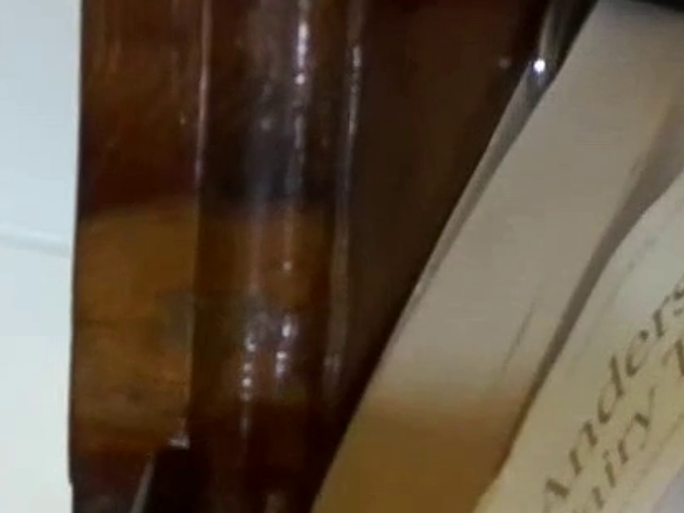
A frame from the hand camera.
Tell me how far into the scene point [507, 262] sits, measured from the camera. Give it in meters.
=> The camera's distance to point [507, 262] comes out to 0.189 metres.
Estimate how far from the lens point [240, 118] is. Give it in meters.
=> The z-distance from the camera to point [240, 118] is 0.162 metres.
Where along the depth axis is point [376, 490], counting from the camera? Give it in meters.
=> In this image, the depth of point [376, 490] is roughly 0.171 metres.
